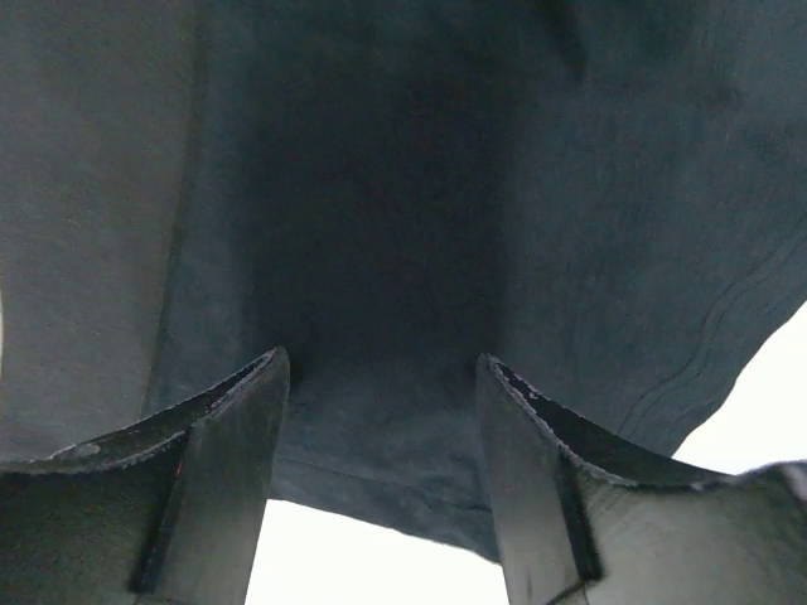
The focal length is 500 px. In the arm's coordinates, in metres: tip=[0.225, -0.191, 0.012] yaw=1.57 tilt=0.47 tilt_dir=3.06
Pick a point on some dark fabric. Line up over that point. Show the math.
Dark fabric: at (559, 188)
Going straight down, the gripper lands at: (382, 359)
Error right in the image ≈ 0.048 m
Error up in the image ≈ 0.052 m
Image right, in the arm's axes = (cos(yaw), sin(yaw)) = (cos(1.57), sin(1.57)) = (0.001, 1.000)
Image up, in the arm's axes = (-sin(yaw), cos(yaw)) = (-1.000, 0.001)
Move = error right * image right + error up * image up = 0.048 * (0.001, 1.000) + 0.052 * (-1.000, 0.001) = (-0.052, 0.048) m
Goal = tip + move = (0.225, -0.191) + (-0.052, 0.048) = (0.173, -0.143) m
Length of the move = sqrt((-0.052)^2 + 0.048^2) = 0.071 m
Lined up before moving (within 0.02 m)? 0.071 >= 0.02, so no
